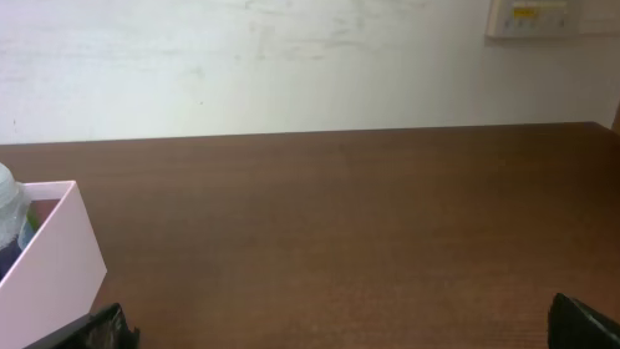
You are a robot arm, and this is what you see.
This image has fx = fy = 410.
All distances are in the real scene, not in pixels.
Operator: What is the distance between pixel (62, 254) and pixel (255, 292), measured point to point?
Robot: 14.5 centimetres
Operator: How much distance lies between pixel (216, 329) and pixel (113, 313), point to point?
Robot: 23.8 centimetres
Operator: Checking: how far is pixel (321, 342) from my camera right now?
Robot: 29.5 centimetres
